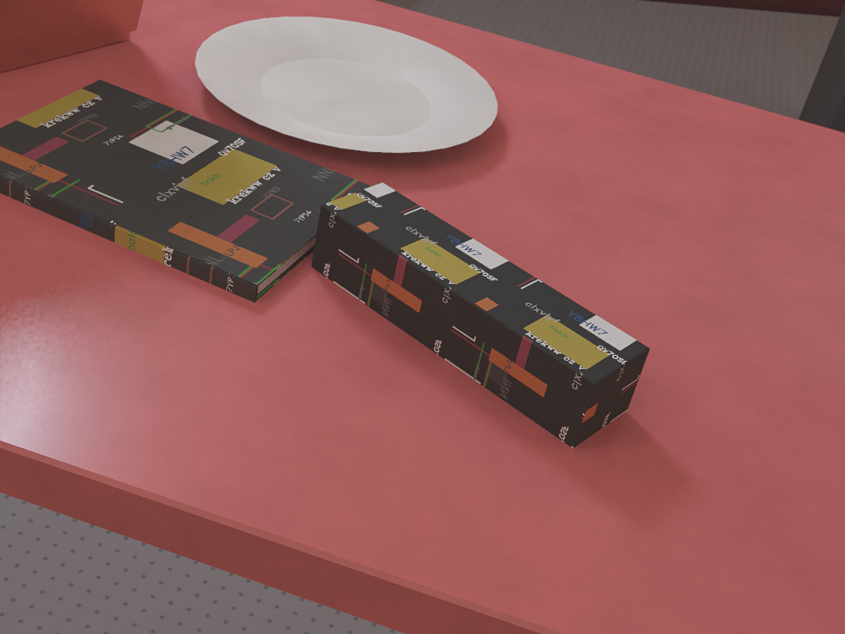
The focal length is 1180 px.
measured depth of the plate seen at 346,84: 82 cm
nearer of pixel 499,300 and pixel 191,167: Pixel 499,300
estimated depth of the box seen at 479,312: 56 cm
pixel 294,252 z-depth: 63 cm
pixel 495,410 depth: 57 cm
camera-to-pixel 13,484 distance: 50 cm
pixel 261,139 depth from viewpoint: 75 cm
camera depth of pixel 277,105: 78 cm
